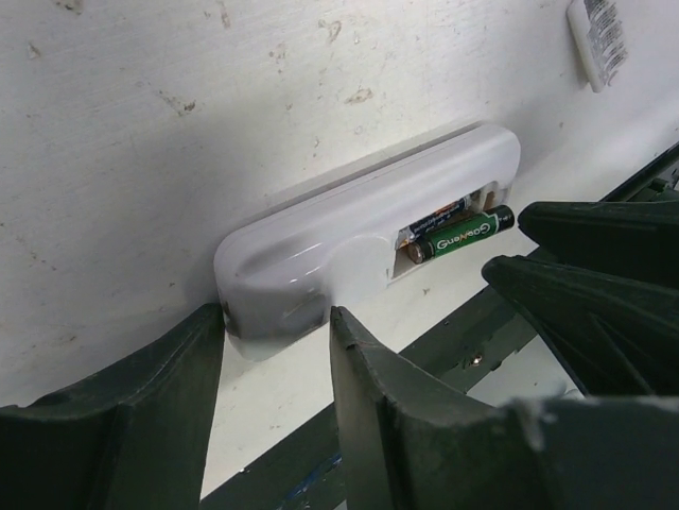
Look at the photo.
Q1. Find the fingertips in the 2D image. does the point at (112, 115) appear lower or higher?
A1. Higher

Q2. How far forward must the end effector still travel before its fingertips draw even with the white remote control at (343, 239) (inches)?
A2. 0.6 in

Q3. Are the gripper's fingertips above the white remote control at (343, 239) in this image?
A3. No

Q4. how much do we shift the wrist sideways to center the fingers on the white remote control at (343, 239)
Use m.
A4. Right by 0.021 m

